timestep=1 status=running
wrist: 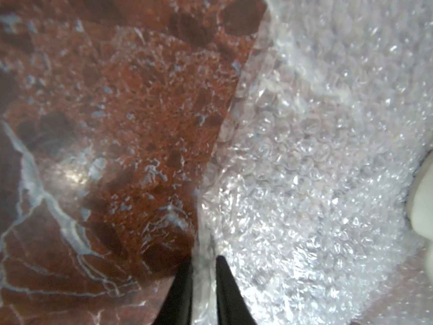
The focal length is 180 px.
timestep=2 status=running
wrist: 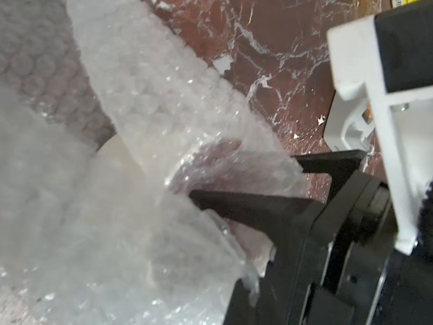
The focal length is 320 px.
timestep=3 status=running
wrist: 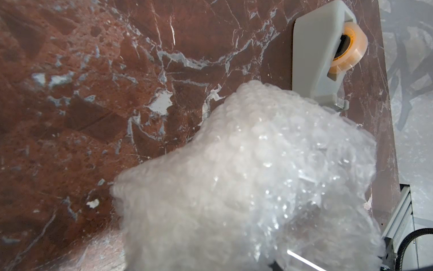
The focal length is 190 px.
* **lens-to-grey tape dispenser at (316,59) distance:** 0.230 meters
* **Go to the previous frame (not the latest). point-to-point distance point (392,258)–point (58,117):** 0.178 meters
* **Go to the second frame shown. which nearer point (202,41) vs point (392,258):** point (392,258)
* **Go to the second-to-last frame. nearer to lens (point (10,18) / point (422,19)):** point (422,19)
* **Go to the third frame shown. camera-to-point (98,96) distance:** 0.118 meters
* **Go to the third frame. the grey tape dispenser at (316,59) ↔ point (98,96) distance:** 0.225 meters
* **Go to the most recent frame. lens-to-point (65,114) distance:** 0.107 meters
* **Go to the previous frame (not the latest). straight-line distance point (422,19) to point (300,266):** 0.097 meters
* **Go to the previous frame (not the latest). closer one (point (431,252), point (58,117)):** point (431,252)
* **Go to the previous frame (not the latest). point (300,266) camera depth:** 0.121 meters
